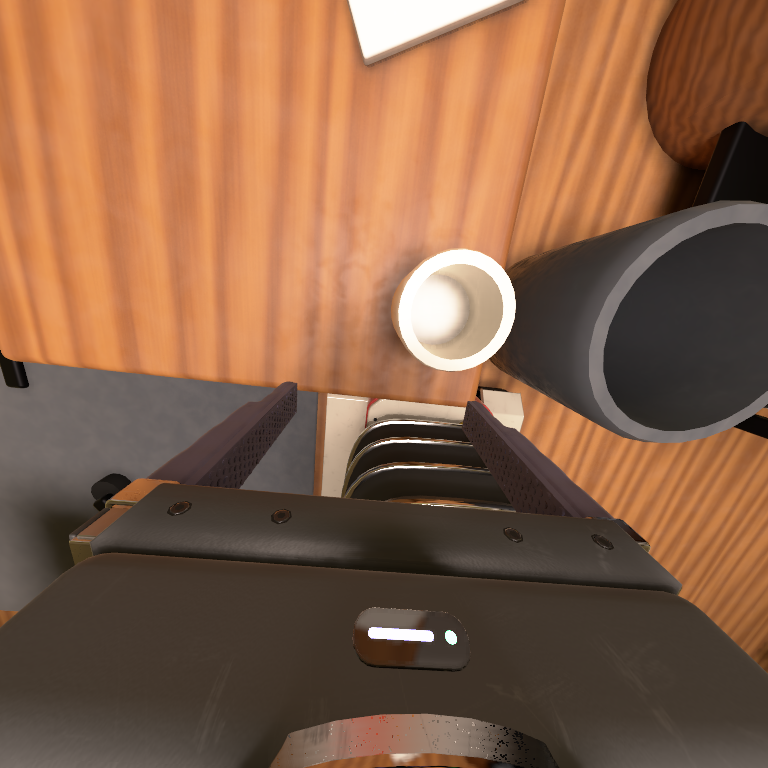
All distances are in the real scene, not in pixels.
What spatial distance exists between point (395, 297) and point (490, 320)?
0.09m

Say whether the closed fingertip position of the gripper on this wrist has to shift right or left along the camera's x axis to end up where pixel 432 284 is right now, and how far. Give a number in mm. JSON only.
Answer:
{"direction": "right", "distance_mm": 54}

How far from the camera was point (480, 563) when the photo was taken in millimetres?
60

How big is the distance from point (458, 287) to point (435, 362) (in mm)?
114

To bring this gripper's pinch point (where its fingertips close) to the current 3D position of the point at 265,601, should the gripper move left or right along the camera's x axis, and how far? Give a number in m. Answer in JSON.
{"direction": "left", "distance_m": 0.019}

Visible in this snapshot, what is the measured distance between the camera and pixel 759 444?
0.90 meters

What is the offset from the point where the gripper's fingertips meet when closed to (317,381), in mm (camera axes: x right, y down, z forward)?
(-81, -20, 126)

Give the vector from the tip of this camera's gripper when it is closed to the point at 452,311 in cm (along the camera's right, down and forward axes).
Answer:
(7.8, -9.8, 9.5)

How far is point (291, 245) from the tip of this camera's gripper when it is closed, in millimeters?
208

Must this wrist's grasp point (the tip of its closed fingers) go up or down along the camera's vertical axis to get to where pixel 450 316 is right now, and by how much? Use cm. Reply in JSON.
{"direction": "up", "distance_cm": 9.3}

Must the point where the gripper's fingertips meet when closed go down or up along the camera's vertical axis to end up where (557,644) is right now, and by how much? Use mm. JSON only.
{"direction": "down", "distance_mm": 27}

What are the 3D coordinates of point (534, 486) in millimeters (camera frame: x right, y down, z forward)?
(66, 45, 117)

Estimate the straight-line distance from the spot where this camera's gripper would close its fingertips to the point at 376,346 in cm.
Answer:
13.0

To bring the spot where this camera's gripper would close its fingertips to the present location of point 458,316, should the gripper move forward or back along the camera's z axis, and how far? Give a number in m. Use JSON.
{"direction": "forward", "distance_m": 0.096}

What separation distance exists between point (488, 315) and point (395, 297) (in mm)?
88

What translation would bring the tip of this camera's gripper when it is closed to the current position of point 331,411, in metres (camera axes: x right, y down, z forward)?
(-0.130, 0.052, 0.466)

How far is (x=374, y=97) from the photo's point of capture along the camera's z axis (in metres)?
0.25

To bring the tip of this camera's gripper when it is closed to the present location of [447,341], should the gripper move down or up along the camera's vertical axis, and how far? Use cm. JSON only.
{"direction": "up", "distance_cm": 6.6}

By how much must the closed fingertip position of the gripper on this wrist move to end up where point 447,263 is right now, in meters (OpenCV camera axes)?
(0.051, -0.111, 0.001)

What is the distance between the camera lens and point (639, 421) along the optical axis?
0.43 m
